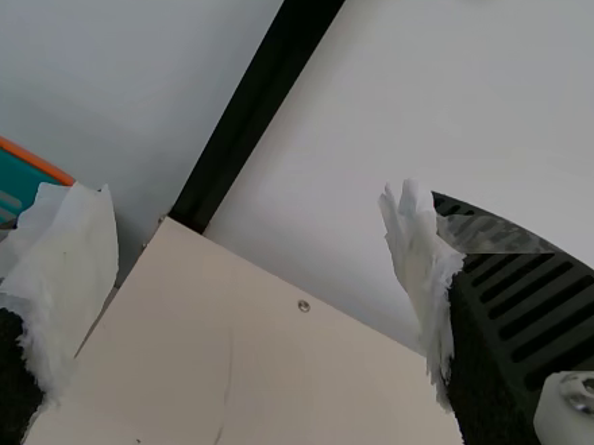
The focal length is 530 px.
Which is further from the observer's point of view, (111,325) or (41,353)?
(111,325)

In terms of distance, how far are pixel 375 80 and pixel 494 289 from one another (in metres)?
0.404

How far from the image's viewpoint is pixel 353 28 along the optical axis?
446mm

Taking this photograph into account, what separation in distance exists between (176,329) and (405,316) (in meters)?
0.297

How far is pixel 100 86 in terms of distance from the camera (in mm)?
529

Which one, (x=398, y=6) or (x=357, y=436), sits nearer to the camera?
(x=398, y=6)

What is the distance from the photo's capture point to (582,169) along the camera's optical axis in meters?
0.492

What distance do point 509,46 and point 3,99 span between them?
1.685ft

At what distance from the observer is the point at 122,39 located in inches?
19.33

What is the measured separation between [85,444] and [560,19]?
48.4 centimetres

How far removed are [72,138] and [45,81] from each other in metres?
0.068

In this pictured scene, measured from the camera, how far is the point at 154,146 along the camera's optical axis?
56.2 cm

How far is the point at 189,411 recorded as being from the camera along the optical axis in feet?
1.398

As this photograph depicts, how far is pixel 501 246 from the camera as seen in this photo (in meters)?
0.102

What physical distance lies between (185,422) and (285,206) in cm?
24.9

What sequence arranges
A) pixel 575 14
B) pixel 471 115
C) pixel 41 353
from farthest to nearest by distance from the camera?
pixel 471 115 > pixel 575 14 > pixel 41 353

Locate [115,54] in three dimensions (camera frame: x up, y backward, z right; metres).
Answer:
(0.164, -0.502, -0.177)

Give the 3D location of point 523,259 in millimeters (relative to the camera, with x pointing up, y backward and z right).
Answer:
(-7, -97, 42)

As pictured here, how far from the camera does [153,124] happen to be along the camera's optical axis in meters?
0.545

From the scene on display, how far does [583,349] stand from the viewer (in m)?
0.080

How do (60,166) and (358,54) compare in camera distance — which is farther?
(60,166)

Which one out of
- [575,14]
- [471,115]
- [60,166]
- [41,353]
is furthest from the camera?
[60,166]

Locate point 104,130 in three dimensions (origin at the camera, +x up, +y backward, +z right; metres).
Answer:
(0.100, -0.561, -0.208)
